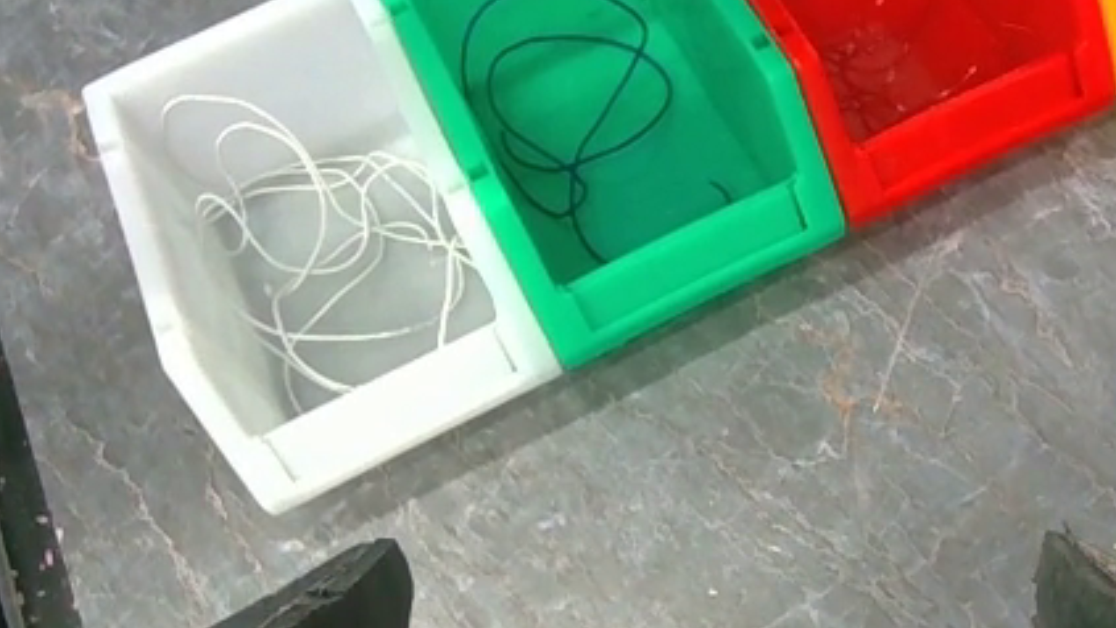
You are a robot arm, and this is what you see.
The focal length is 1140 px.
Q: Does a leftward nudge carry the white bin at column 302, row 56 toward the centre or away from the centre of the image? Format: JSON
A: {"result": "away from the centre"}
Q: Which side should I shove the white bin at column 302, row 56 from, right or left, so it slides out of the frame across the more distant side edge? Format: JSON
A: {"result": "left"}
